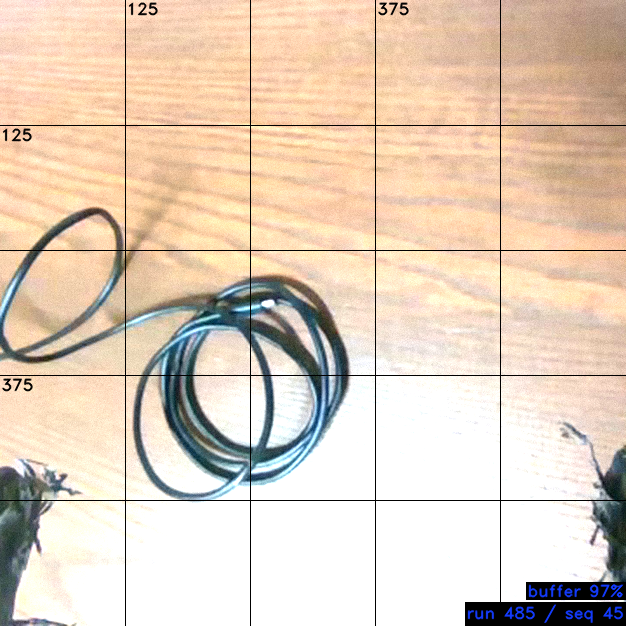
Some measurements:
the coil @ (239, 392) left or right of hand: Left
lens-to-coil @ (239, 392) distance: 336 millimetres
